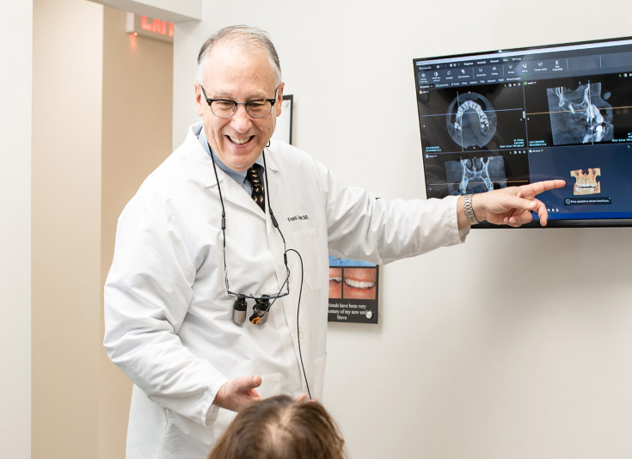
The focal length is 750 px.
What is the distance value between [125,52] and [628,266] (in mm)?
2855

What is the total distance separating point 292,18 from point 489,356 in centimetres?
149

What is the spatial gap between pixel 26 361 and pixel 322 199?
1.19 meters

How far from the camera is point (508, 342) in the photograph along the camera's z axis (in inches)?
96.5

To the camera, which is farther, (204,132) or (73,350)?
(73,350)

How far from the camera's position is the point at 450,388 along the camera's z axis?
8.44 feet

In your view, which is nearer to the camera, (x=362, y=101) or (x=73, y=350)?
(x=362, y=101)

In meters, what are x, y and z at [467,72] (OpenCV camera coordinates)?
(0.45, -0.47, 2.24)

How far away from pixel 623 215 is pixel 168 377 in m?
1.32

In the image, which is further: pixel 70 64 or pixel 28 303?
pixel 70 64

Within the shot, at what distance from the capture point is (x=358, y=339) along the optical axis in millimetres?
2804

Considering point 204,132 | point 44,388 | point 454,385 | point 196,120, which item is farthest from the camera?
point 44,388

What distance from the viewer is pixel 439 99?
91.0 inches

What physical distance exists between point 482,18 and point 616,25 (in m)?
0.44

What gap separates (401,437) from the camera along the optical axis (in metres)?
2.69

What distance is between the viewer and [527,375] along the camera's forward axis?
2.41 meters

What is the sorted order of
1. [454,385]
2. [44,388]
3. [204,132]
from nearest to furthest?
[204,132] → [454,385] → [44,388]

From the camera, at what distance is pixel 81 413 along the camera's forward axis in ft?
13.2

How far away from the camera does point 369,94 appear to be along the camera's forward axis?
9.05 ft

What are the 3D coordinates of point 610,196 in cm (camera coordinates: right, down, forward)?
(83, -9, 210)

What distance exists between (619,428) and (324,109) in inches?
59.9

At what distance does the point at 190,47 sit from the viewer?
3.24 meters

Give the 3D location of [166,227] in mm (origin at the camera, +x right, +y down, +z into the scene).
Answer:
(-375, -5, 1883)
